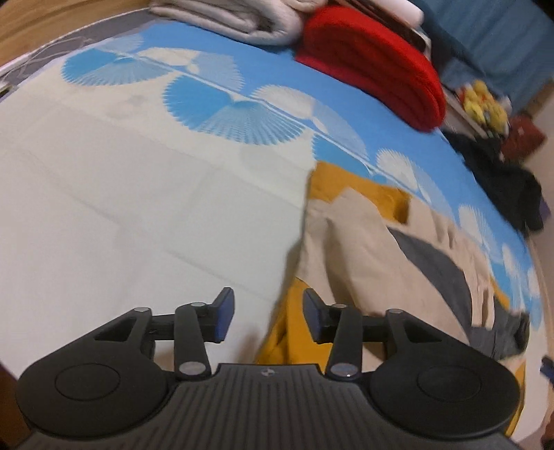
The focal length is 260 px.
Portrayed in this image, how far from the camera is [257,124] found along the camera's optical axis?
0.421 meters

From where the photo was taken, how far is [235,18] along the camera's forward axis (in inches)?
23.31

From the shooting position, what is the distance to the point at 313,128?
19.09 inches

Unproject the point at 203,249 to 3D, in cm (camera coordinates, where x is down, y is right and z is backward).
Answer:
(1.6, -7.2, -27.1)

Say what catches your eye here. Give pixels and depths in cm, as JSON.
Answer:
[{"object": "bed", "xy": [138, 207], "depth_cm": 26.7}]

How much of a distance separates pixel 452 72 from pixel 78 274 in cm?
231.0

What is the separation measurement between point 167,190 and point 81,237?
0.388 ft

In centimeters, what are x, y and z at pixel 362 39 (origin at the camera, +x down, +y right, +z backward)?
(-57.8, 27.5, -57.0)

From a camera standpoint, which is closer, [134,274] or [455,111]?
[134,274]

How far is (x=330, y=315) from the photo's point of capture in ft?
0.337

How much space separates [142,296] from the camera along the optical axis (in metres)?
0.222

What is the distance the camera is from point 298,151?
0.422 meters

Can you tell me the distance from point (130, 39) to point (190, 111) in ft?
1.303

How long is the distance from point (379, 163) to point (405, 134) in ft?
0.975

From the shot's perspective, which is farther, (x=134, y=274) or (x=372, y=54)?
(x=372, y=54)

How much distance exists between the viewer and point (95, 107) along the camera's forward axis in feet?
1.034

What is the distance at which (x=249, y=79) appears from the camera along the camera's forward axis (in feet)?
1.666

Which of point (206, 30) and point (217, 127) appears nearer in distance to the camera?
point (217, 127)
